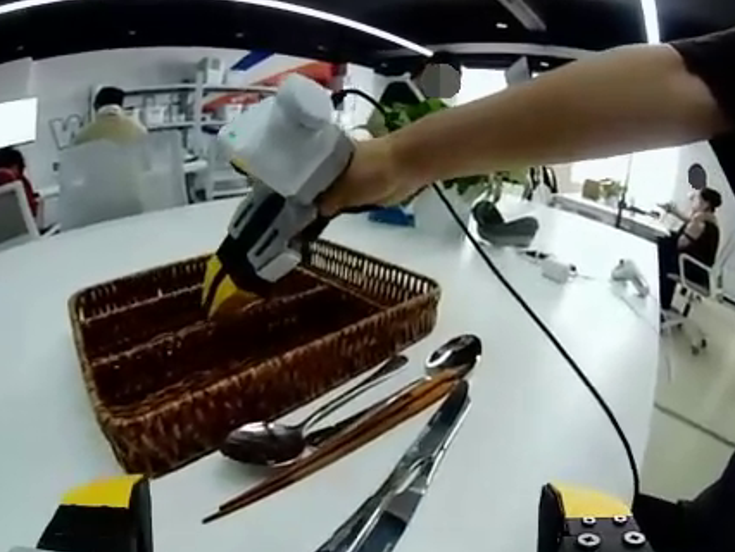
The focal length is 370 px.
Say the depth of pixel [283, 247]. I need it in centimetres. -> 27.9 cm.
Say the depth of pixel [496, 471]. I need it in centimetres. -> 21.4 cm.
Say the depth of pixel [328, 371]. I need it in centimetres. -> 27.6 cm.
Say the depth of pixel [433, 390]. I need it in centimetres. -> 28.8 cm.
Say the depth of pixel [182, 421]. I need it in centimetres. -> 18.3 cm.
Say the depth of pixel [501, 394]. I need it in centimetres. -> 29.6 cm.
